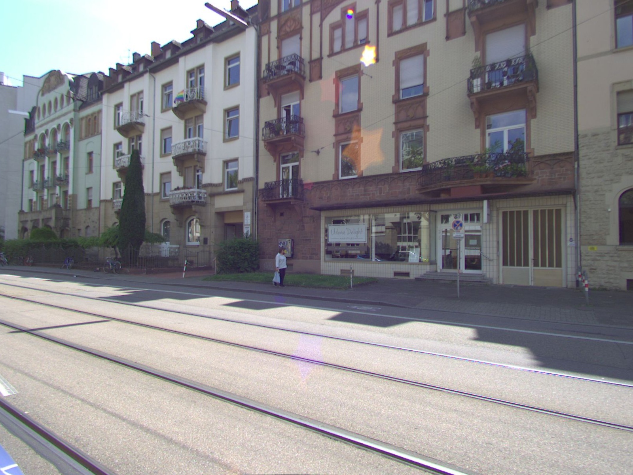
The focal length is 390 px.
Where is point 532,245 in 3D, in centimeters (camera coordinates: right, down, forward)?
(865, 30, 1652)

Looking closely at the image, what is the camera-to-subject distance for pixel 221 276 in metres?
21.4

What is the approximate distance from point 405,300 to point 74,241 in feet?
105

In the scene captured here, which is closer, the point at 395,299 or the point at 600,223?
the point at 395,299

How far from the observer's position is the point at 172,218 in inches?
1168

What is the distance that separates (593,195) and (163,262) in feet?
80.9

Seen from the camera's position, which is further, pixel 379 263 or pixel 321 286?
pixel 379 263

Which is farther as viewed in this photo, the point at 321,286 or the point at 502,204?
the point at 502,204

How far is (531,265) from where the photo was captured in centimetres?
1651

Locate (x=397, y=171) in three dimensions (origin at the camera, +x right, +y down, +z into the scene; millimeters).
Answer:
(3906, -3129, 19585)

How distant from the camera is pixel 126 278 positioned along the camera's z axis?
21078mm

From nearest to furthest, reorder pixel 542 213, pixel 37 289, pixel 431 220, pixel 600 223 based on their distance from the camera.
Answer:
pixel 37 289, pixel 600 223, pixel 542 213, pixel 431 220

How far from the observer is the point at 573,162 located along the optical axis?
15.6m

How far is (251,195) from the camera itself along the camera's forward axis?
24677 mm

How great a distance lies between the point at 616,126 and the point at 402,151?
813cm

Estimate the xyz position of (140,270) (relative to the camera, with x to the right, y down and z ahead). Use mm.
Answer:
(-10218, 1859, 22217)

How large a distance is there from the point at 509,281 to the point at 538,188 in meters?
3.83

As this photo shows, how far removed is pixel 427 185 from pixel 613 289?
308 inches

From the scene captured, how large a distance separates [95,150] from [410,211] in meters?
32.0

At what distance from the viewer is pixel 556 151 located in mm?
15998

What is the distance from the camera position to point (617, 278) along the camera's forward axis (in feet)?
48.5

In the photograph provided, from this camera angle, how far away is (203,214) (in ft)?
88.3

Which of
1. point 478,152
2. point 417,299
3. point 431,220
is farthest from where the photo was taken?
point 431,220
